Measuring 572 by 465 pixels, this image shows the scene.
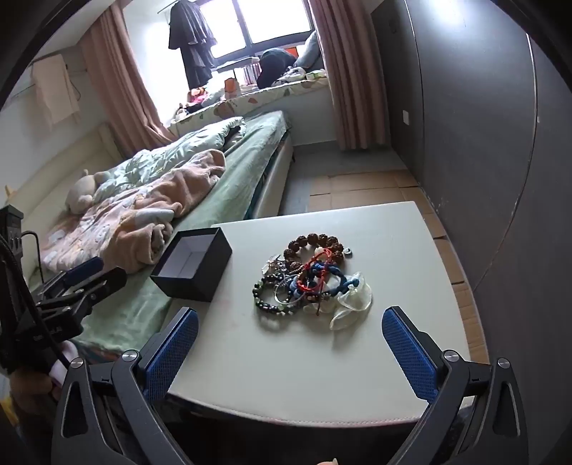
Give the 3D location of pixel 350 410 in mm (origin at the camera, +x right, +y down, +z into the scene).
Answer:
(63, 167, 172)

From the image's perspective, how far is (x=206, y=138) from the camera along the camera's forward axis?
34.34 inches

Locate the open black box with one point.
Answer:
(193, 265)

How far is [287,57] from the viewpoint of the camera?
5.018 ft

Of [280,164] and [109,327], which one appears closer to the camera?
[109,327]

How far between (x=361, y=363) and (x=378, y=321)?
5.7 centimetres

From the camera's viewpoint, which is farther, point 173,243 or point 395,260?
point 173,243

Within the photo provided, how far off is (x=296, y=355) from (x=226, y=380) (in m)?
0.094

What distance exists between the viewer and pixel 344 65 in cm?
109.5

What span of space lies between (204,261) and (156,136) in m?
2.015

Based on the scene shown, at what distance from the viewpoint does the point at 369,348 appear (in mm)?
218

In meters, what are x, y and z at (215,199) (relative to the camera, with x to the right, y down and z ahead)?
(-0.209, -0.131, 0.588)

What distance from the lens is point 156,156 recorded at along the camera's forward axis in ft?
3.412

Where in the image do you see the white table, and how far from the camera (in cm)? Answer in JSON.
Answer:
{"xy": [286, 376], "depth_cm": 22.0}

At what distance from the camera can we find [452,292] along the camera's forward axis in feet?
0.739

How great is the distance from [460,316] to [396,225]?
0.187m

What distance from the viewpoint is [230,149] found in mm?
896

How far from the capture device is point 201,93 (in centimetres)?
201.9

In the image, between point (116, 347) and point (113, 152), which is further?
point (113, 152)
